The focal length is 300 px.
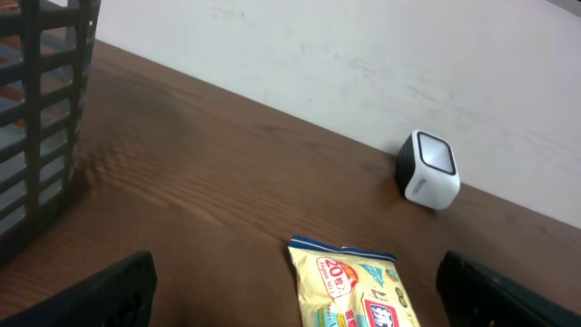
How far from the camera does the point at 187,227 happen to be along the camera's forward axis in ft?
0.97

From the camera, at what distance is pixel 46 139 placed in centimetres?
18.5

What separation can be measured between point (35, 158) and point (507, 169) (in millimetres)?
778

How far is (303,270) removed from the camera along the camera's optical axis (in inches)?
10.77

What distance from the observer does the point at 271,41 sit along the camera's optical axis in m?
0.55

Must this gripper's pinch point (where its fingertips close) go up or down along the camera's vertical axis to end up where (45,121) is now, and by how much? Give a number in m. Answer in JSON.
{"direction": "up", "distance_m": 0.060}

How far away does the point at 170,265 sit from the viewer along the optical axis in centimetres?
25.7

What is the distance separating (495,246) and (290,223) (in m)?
0.37

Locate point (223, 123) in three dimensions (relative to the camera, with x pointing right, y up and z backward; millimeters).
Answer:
(-113, 67, -485)

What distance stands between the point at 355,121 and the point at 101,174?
45.9cm

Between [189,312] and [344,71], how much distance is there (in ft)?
1.57

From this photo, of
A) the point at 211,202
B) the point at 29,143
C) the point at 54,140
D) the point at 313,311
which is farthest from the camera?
the point at 211,202

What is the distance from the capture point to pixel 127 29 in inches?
21.73

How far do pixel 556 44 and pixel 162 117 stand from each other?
26.64 inches

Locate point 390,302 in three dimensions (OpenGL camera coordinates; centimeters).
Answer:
(8.7, -12.2, -25.8)

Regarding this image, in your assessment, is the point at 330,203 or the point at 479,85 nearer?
the point at 330,203

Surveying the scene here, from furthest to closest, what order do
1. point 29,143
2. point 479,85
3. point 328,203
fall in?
1. point 479,85
2. point 328,203
3. point 29,143

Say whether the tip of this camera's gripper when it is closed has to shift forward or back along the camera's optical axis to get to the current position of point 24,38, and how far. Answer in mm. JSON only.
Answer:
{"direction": "forward", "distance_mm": 38}

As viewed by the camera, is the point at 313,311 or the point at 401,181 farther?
the point at 401,181

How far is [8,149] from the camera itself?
0.16 metres

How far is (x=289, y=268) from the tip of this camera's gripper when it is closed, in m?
0.22

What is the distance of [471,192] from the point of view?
634mm

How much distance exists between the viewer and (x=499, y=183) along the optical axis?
2.154 feet

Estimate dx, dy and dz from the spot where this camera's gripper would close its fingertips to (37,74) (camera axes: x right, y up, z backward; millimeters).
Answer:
(-130, 80, -55)

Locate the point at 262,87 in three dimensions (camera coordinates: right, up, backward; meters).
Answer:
(-0.059, 0.152, -0.590)

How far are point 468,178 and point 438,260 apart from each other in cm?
33.5
